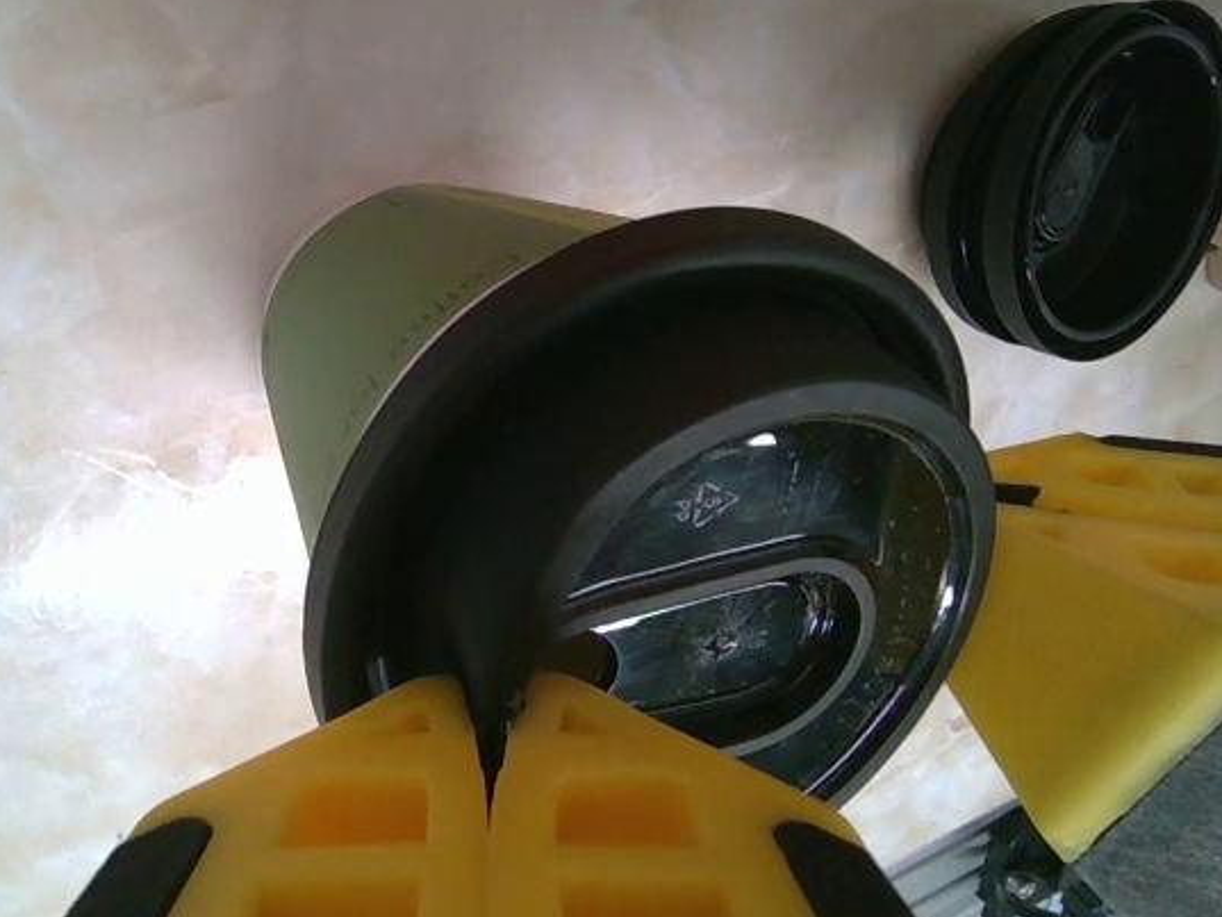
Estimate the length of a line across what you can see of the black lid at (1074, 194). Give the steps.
Actual span ≈ 8.9 cm
Endpoints: (1074, 10), (1074, 358)
Span in the image = 358 - 10 = 348 px
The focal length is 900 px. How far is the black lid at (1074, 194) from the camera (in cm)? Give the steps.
Distance from the camera = focal length × actual span / span in the image = 900 × 8.9 / 348 = 23.0 cm
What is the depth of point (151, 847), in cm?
6.0
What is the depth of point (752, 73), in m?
0.205
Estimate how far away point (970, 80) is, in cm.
23.1
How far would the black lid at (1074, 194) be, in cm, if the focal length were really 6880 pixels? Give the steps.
Distance from the camera = focal length × actual span / span in the image = 6880 × 8.9 / 348 = 176.0 cm
